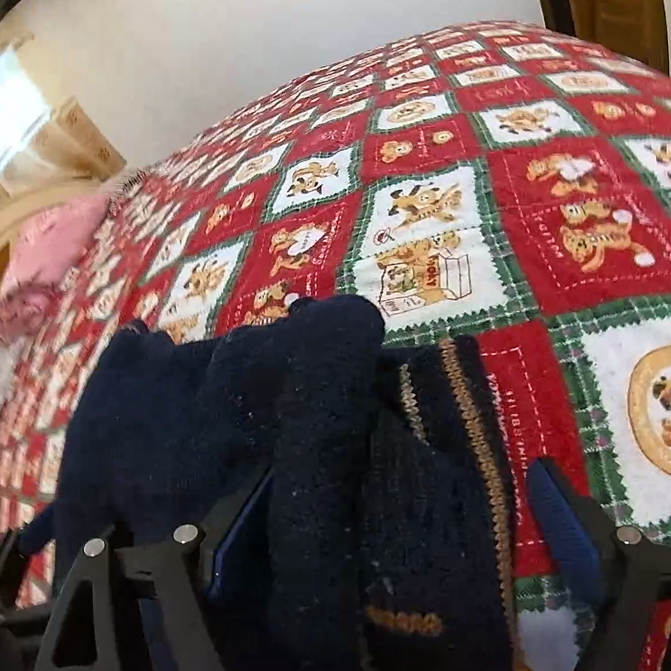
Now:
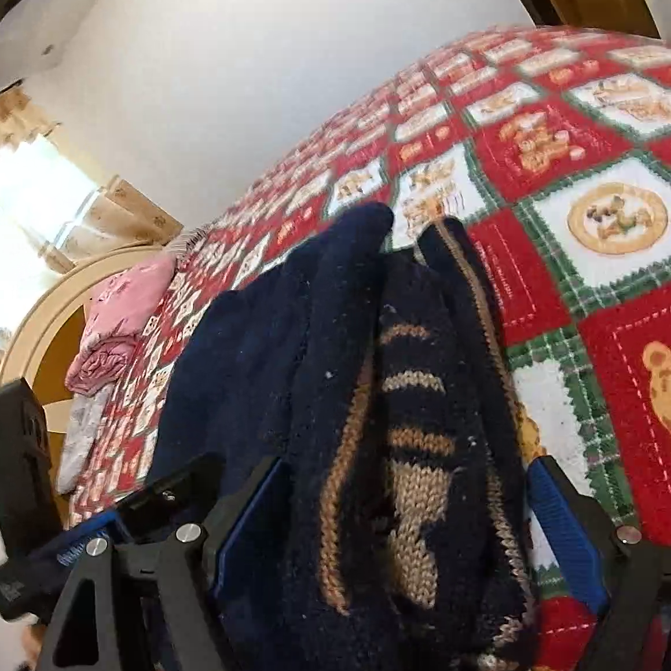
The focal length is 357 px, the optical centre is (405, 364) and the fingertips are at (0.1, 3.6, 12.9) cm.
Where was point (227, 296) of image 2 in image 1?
[130, 334]
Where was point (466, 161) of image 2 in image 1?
[477, 201]
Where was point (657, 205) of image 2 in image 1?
out of view
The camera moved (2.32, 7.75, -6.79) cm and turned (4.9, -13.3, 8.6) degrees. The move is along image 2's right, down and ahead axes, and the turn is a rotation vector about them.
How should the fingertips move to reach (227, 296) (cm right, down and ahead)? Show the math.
In image 1: (130, 334)
Lens distortion: too large to triangulate
Estimated depth: about 24.4 cm
Right of the camera: about -13.6 cm
Down from the camera: about -5.2 cm
Offset = (right, down, depth) - fingertips = (-13.6, -5.2, 24.4) - (0.1, 3.6, 12.9) = (-13.7, -8.8, 11.5) cm
Is that point where the fingertips would close? no
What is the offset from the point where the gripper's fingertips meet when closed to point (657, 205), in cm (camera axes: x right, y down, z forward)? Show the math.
In image 1: out of view, so can't triangulate
Estimated depth: about 12.5 cm
Right of the camera: about 11.9 cm
Down from the camera: about -7.5 cm
Offset = (right, down, depth) - fingertips = (11.9, -7.5, 12.5) - (0.1, 3.6, 12.9) = (11.8, -11.1, -0.4) cm
Is that point where the fingertips would close? no
